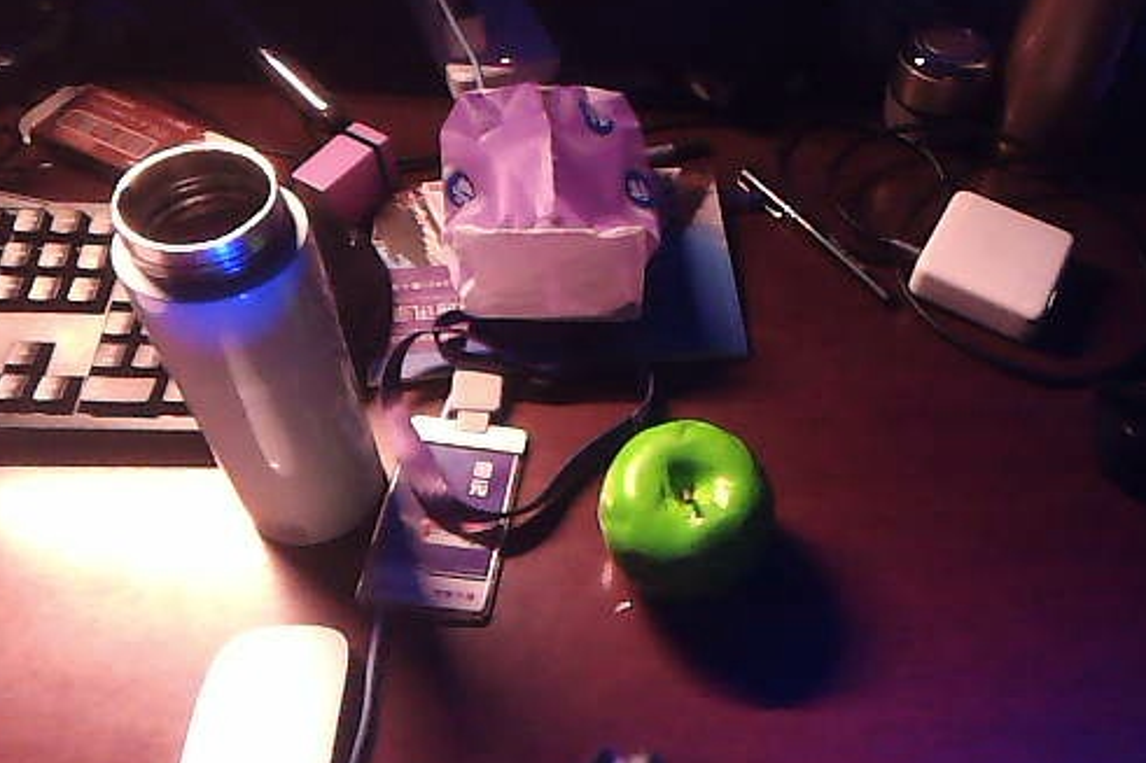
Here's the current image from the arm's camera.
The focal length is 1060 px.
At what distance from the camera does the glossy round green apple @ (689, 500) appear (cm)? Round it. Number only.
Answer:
47
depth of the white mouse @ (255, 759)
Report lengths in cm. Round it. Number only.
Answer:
44
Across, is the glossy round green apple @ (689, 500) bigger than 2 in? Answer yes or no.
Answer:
yes
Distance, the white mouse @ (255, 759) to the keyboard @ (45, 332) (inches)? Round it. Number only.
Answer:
10
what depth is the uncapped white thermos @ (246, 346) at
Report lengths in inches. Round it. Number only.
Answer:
16
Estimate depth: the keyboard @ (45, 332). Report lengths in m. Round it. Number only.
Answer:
0.55
